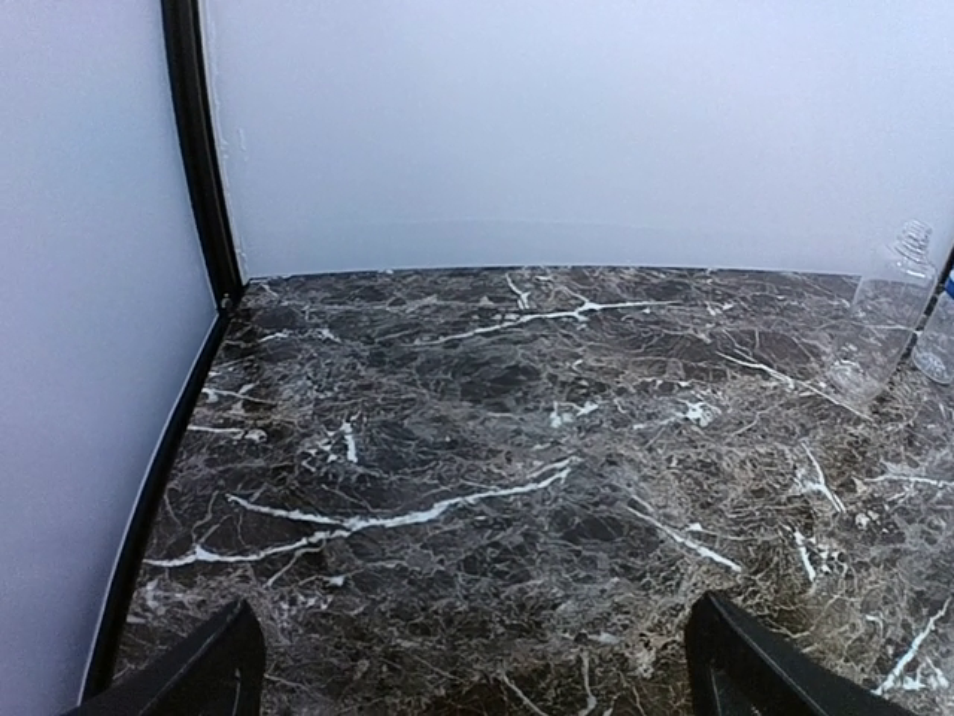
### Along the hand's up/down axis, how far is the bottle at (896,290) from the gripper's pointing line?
up: 9 millimetres

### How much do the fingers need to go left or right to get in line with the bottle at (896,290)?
right: 362 millimetres

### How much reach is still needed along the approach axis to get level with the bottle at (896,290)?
approximately 260 millimetres

